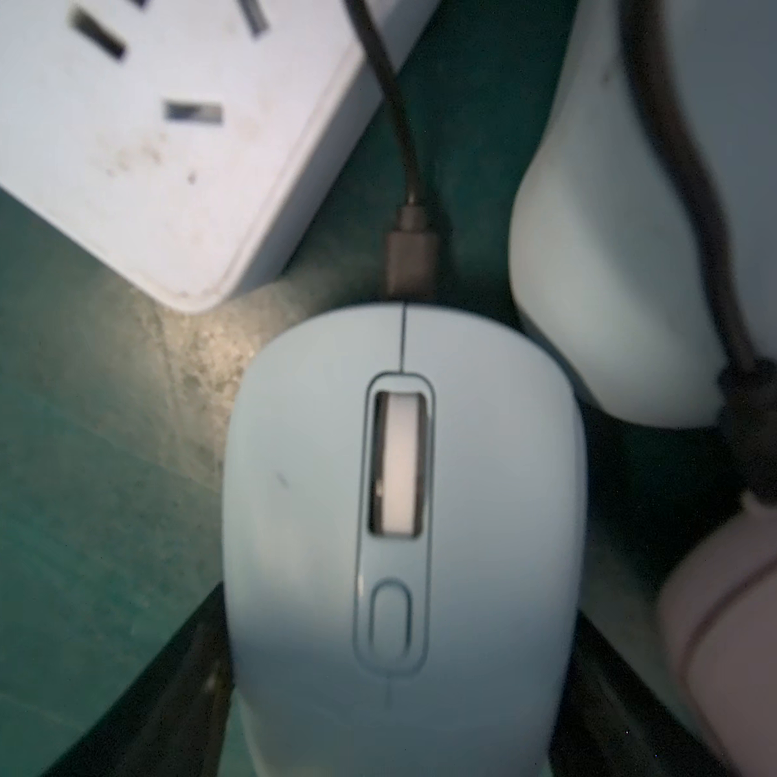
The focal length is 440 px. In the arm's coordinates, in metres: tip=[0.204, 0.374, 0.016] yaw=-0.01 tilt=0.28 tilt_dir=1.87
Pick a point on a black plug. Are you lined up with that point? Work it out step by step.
Black plug: at (410, 252)
Going straight down, the gripper lands at: (378, 599)
Gap right in the picture ≈ 0.006 m
Gap up in the picture ≈ 0.072 m
Picture right, in the arm's axes = (cos(yaw), sin(yaw)) = (cos(-0.01), sin(-0.01)) = (1.000, -0.010)
Picture up, in the arm's axes = (-sin(yaw), cos(yaw)) = (0.010, 1.000)
Move = gap right × picture right + gap up × picture up = 0.006 × (1.000, -0.010) + 0.072 × (0.010, 1.000) = (0.007, 0.072) m
Goal = tip + move = (0.204, 0.374) + (0.007, 0.072) = (0.211, 0.446) m
Distance to move = √(0.007² + 0.072²) = 0.072 m
Lined up (within 0.02 m)? 0.072 ≥ 0.02, so no
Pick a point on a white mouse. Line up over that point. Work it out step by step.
White mouse: at (613, 302)
Going straight down, the gripper lands at: (378, 599)
Gap right in the picture ≈ 0.034 m
Gap up in the picture ≈ 0.064 m
Picture right, in the arm's axes = (cos(yaw), sin(yaw)) = (cos(-0.01), sin(-0.01)) = (1.000, -0.010)
Picture up, in the arm's axes = (-sin(yaw), cos(yaw)) = (0.010, 1.000)
Move = gap right × picture right + gap up × picture up = 0.034 × (1.000, -0.010) + 0.064 × (0.010, 1.000) = (0.035, 0.064) m
Goal = tip + move = (0.204, 0.374) + (0.035, 0.064) = (0.239, 0.438) m
Distance to move = √(0.035² + 0.064²) = 0.073 m
Lined up before the move (within 0.02 m)? 0.073 ≥ 0.02, so no
